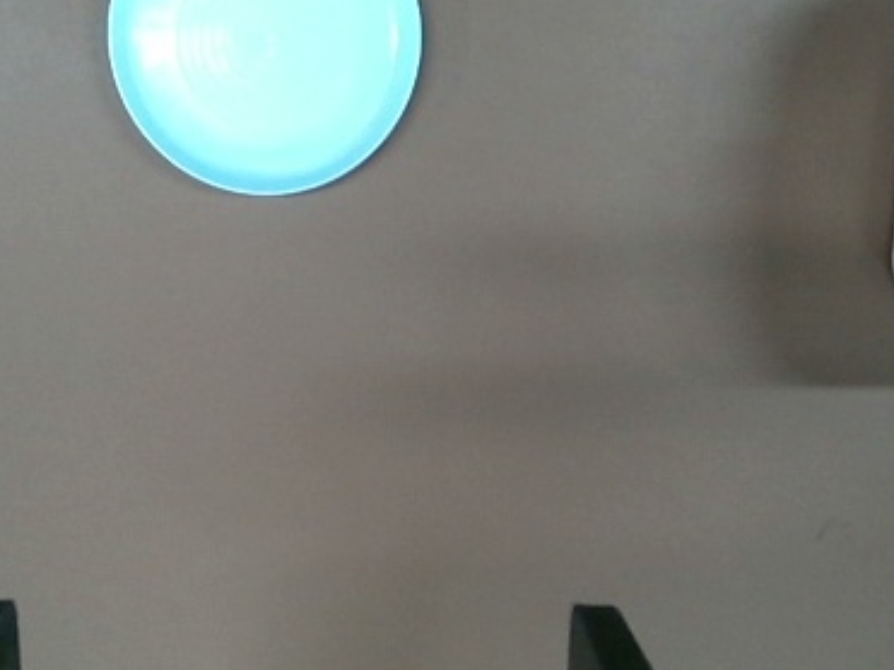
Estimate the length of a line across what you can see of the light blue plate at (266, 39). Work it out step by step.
True size ≈ 18.4 cm
Edges: (109, 33), (420, 33)
Size in pixels = 420 − 109 = 311 px
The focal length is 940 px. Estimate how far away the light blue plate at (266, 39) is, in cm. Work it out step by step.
Distance from the camera = focal length × true size / size in pixels = 940 × 18.4 / 311 = 55.6 cm
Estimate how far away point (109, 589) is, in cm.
63.1
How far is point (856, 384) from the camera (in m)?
0.627
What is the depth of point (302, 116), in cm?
57.3
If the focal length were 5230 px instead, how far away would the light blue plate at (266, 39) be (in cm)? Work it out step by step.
Distance from the camera = focal length × true size / size in pixels = 5230 × 18.4 / 311 = 309.4 cm
